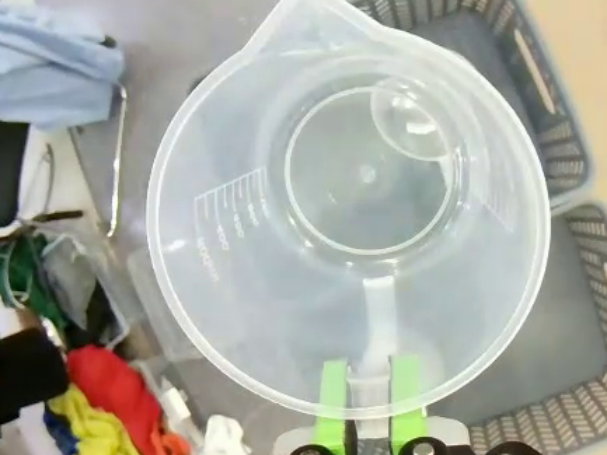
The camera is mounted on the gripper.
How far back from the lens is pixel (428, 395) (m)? 0.12
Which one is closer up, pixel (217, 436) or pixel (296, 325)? pixel (296, 325)
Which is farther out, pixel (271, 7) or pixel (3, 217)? pixel (271, 7)
